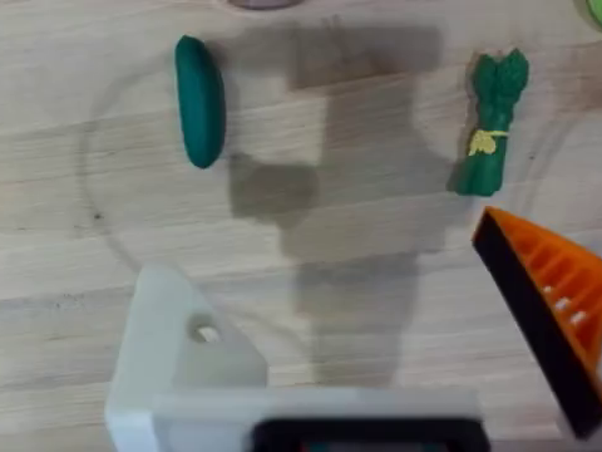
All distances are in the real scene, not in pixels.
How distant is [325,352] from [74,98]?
11.51 inches

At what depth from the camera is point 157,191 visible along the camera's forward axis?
0.365 metres

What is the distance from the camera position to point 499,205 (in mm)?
371

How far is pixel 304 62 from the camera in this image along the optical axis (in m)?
0.352

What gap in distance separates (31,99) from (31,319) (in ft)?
0.610

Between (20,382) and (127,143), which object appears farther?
(20,382)

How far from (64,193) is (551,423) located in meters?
0.449

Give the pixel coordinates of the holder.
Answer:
(177, 364)

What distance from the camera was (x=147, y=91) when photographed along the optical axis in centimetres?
35.3

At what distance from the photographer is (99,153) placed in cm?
36.0

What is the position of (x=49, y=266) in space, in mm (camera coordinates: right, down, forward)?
(-214, 35, 372)

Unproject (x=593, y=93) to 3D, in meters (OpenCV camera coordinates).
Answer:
(0.214, -0.097, 0.358)

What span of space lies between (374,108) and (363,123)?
0.045 feet

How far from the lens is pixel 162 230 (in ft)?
1.211

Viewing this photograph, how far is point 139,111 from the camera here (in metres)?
0.355

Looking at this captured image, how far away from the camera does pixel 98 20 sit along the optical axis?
13.57 inches

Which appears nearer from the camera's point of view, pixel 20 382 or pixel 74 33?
pixel 74 33
